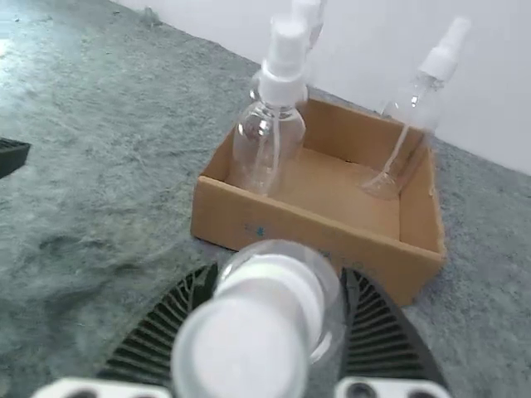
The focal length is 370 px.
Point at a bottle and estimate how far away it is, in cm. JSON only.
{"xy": [416, 105], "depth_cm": 30.4}
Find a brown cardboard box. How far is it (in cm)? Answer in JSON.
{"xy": [399, 261], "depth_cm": 23.0}
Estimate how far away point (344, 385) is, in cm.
7.5
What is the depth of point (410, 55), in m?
0.432
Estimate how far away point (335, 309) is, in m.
0.109
